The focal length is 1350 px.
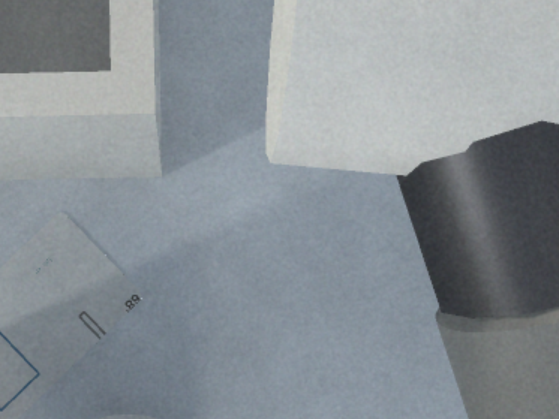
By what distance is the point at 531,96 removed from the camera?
29.6cm

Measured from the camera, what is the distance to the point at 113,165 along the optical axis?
1.777 ft

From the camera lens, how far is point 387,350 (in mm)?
607

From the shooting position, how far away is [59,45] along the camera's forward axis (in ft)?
1.971
